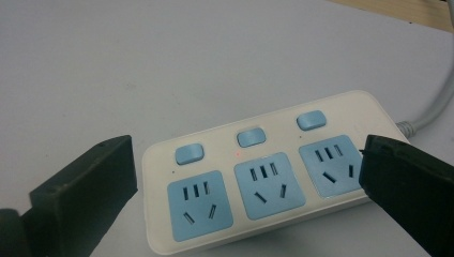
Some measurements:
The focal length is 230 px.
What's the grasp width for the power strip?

7.0cm.

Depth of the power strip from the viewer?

14.0cm.

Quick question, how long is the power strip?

16.3cm.

